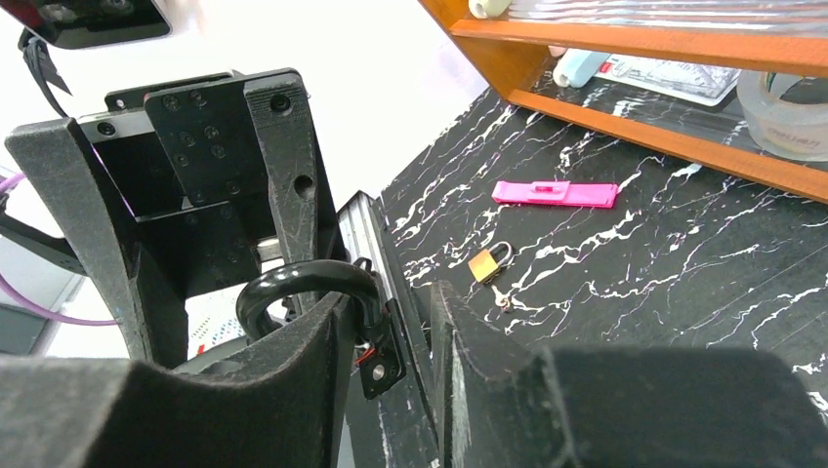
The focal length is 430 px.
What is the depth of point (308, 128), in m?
0.168
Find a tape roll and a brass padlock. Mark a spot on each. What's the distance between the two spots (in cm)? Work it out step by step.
Tape roll: pixel (786, 124), depth ≈ 30.5 cm
Brass padlock: pixel (484, 265), depth ≈ 51.4 cm
Difference in the image plane ≈ 21.9 cm
Depth difference = 51.4 - 30.5 = 20.9 cm
Distance = sqrt(difference in the image plane^2 + depth difference^2) = sqrt(21.9^2 + 20.9^2) = 30.3 cm
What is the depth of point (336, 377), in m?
0.124
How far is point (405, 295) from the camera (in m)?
0.605
